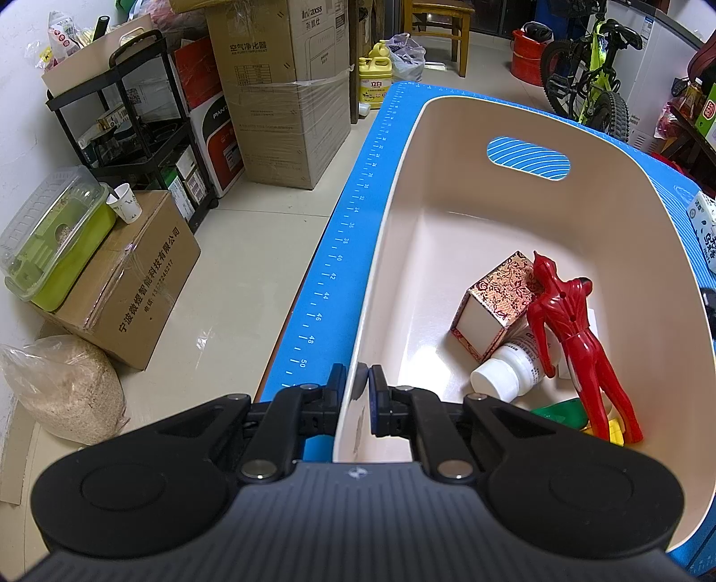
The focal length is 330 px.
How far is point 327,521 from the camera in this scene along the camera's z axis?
0.148 feet

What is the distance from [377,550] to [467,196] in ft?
1.03

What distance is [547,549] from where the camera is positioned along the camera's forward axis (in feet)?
0.11

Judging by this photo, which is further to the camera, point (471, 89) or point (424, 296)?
point (471, 89)

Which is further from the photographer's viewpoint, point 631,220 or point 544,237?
point 544,237

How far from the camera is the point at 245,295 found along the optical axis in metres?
0.82

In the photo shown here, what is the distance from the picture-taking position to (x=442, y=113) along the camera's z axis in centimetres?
24.1

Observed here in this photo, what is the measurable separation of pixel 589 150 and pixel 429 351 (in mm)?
232

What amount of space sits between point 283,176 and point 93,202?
602 mm

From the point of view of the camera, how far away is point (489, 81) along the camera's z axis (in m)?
1.58

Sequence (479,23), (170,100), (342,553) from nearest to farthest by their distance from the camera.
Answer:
(342,553) → (170,100) → (479,23)

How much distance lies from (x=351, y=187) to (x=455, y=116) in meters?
0.13

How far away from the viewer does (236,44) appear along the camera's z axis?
2.054 feet

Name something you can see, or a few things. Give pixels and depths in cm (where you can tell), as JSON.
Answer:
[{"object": "sack", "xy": [62, 393]}, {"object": "blue mat", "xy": [340, 268], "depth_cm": 27.8}, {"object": "white bottle", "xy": [509, 372], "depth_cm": 19.2}, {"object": "patterned red box", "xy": [496, 305], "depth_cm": 19.9}, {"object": "black shelf cart", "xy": [151, 165], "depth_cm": 66.1}, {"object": "cream bin", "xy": [393, 211]}]

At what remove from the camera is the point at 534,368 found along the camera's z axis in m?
0.19

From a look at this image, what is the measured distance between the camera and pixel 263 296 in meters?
0.82

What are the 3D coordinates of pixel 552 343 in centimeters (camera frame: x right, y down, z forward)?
(12.3, 3.3, 19.1)

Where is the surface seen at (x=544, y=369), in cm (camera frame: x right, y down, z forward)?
(11.7, 5.0, 18.9)
